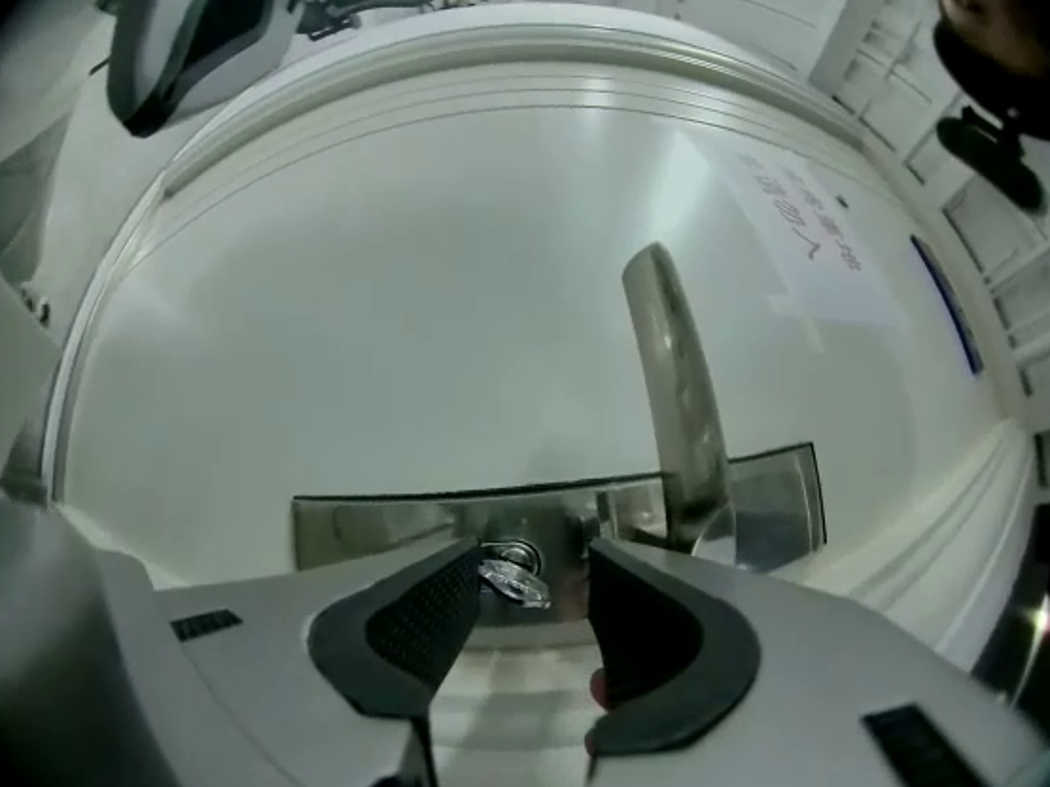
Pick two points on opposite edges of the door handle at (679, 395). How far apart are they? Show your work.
True size ≈ 2.2 cm
Endpoints: (650, 400), (712, 390)
Size in pixels = sqrt((712 - 650)^2 + (400 - 390)^2) = 63 px
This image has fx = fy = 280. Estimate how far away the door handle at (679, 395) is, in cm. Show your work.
Depth = focal length * true size / size in pixels = 280 * 2.2 / 63 = 9.8 cm
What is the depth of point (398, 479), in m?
0.153
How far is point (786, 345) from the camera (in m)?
0.169
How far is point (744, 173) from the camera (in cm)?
22.7
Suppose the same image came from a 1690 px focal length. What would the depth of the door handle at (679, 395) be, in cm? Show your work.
Depth = focal length * true size / size in pixels = 1690 * 2.2 / 63 = 59.0 cm
